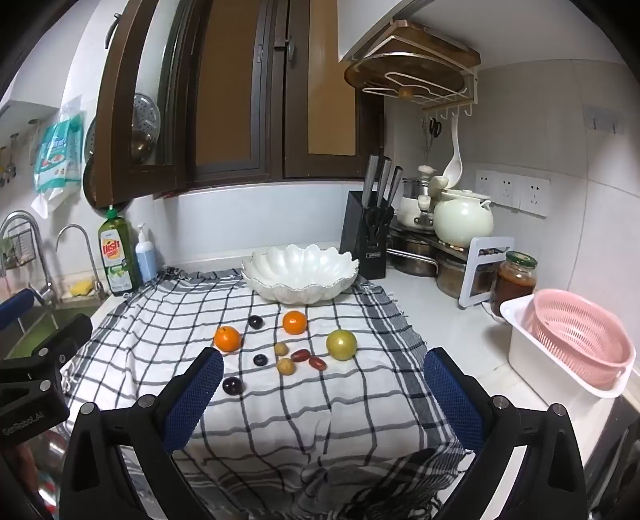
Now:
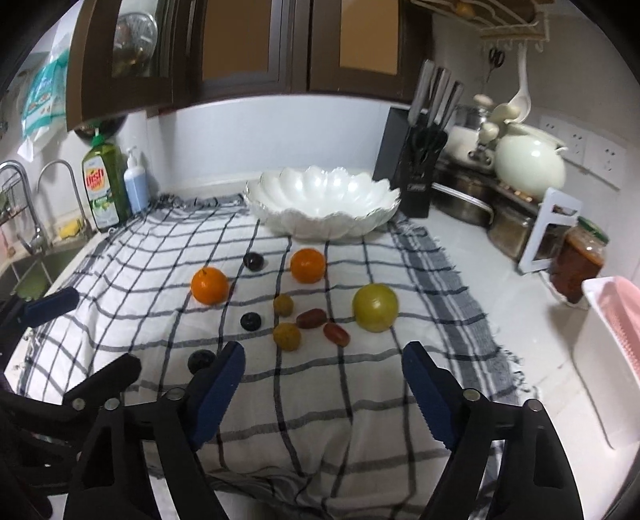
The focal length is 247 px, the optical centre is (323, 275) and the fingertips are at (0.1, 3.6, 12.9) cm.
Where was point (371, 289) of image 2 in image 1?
[337, 333]
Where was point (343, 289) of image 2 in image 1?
[320, 336]
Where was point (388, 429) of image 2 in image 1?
[355, 414]
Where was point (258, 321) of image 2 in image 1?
[265, 359]
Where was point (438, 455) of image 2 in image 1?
[391, 427]
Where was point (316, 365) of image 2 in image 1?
[306, 382]
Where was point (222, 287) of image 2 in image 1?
[237, 340]
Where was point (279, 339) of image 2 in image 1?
[281, 369]
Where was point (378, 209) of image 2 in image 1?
[341, 278]
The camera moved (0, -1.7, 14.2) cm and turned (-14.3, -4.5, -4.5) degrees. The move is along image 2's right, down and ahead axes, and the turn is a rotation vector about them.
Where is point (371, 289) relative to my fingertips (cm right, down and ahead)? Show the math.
Same point in image 1: (337, 333)
Lens distortion: too large to triangulate
Estimated depth ≈ 24.1 cm
Right of the camera = (x - centre x) × depth / focal length = (371 - 323) × 24.1 / 247 = 4.7 cm
Down from the camera = (y - centre y) × depth / focal length = (289 - 275) × 24.1 / 247 = 1.4 cm
Offset = (right, down, depth) - fingertips = (4.7, 1.4, 24.1) - (0.1, 3.6, 12.9) = (4.6, -2.2, 11.2) cm
Is that point where the fingertips would close? no
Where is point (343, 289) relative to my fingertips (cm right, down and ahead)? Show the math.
Same point in image 1: (320, 336)
Lens distortion: too large to triangulate
Estimated depth ≈ 30.4 cm
Right of the camera = (x - centre x) × depth / focal length = (343 - 323) × 30.4 / 247 = 2.5 cm
Down from the camera = (y - centre y) × depth / focal length = (289 - 275) × 30.4 / 247 = 1.7 cm
Offset = (right, down, depth) - fingertips = (2.5, 1.7, 30.4) - (0.1, 3.6, 12.9) = (2.4, -1.9, 17.5) cm
Is that point where the fingertips would close? no
